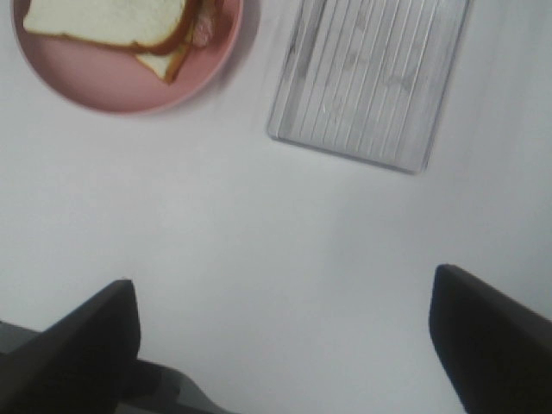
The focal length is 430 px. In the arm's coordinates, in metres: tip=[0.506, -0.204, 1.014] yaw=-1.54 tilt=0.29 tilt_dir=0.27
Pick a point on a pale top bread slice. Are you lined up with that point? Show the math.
Pale top bread slice: at (152, 26)
Going straight down, the gripper lands at: (289, 200)
Gap right in the image ≈ -0.112 m
Gap up in the image ≈ 0.144 m
Image right, in the arm's axes = (cos(yaw), sin(yaw)) = (cos(-1.54), sin(-1.54)) = (0.031, -1.000)
Image up, in the arm's axes = (-sin(yaw), cos(yaw)) = (1.000, 0.031)
Move = gap right · image right + gap up · image up = -0.112 · (0.031, -1.000) + 0.144 · (1.000, 0.031) = (0.141, 0.116) m
Goal = tip + move = (0.506, -0.204) + (0.141, 0.116) = (0.647, -0.088) m
Length of the move = √(0.141² + 0.116²) = 0.183 m
Lined up (within 0.02 m)? 0.183 ≥ 0.02, so no
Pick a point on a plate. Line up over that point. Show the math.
Plate: at (102, 79)
Going straight down, the gripper lands at: (289, 200)
Gap right in the image ≈ -0.175 m
Gap up in the image ≈ 0.108 m
Image right, in the arm's axes = (cos(yaw), sin(yaw)) = (cos(-1.54), sin(-1.54)) = (0.031, -1.000)
Image up, in the arm's axes = (-sin(yaw), cos(yaw)) = (1.000, 0.031)
Move = gap right · image right + gap up · image up = -0.175 · (0.031, -1.000) + 0.108 · (1.000, 0.031) = (0.103, 0.178) m
Goal = tip + move = (0.506, -0.204) + (0.103, 0.178) = (0.609, -0.026) m
Length of the move = √(0.103² + 0.178²) = 0.206 m
Lined up before the move (within 0.02 m)? 0.206 ≥ 0.02, so no
